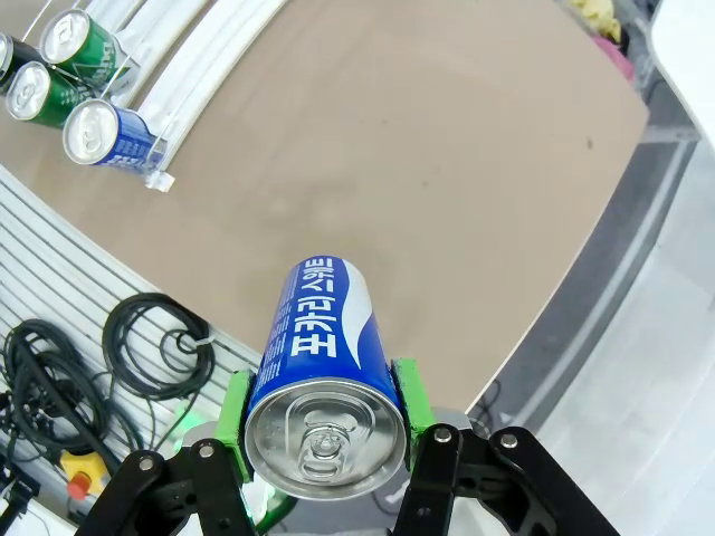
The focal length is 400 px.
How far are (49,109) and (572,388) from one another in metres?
1.80

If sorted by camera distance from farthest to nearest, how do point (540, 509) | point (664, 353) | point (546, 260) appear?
point (664, 353)
point (546, 260)
point (540, 509)

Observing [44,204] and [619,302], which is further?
[619,302]

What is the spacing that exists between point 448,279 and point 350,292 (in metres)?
0.32

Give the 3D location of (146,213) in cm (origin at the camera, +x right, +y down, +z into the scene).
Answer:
(-22.9, -6.8, 39.8)

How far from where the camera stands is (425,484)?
0.268 feet

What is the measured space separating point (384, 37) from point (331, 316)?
38.3 cm

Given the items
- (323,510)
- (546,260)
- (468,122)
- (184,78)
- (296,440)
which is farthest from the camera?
(323,510)

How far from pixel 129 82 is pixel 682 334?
165.4 centimetres

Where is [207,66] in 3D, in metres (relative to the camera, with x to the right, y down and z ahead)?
(-0.158, -0.221, 0.369)

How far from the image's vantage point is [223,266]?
422 mm

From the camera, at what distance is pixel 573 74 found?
0.44 meters

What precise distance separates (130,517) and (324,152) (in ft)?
1.28

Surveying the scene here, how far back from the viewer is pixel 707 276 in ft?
3.66

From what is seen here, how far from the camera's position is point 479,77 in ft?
1.39

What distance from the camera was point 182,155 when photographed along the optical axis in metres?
0.39

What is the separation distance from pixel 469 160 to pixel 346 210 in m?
0.15

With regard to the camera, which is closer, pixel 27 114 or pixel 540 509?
pixel 540 509

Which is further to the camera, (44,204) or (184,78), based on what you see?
(44,204)

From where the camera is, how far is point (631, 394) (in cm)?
120.3

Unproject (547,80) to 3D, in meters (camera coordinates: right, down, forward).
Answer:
(0.241, -0.248, 0.437)

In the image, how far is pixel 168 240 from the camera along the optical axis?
16.02 inches

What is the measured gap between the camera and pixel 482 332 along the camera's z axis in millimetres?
484
